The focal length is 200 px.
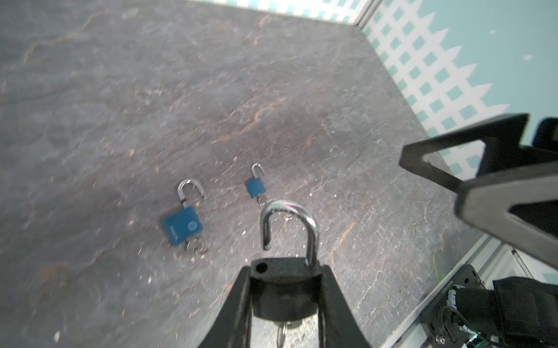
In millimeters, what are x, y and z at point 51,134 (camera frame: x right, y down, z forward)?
(-288, -47, 252)

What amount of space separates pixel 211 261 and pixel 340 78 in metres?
0.50

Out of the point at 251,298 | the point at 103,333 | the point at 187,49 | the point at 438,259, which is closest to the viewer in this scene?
the point at 251,298

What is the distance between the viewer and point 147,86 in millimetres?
319

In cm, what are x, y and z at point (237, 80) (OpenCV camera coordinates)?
(-8.3, -17.8, 39.0)

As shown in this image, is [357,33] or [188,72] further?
[357,33]

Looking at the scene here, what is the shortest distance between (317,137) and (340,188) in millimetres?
111

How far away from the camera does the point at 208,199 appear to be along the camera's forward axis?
0.950 ft

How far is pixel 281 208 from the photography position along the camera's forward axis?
8.8 centimetres

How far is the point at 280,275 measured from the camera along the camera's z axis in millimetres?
86

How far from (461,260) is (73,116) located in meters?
0.74

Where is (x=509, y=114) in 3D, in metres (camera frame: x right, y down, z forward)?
(0.163, -0.039, 0.133)

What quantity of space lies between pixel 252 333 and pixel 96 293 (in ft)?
0.59

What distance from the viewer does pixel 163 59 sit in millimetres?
348

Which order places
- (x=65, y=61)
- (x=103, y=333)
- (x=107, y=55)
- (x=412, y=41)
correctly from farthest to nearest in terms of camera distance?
(x=412, y=41)
(x=107, y=55)
(x=65, y=61)
(x=103, y=333)

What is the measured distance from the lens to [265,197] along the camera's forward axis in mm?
320

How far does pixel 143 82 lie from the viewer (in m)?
0.32

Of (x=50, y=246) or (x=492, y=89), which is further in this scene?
(x=492, y=89)

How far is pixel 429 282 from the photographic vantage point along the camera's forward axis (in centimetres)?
37.3

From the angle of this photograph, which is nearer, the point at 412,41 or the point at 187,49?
the point at 187,49

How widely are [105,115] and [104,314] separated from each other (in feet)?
0.77

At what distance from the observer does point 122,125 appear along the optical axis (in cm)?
28.4

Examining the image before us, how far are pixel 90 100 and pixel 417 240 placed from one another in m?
0.61
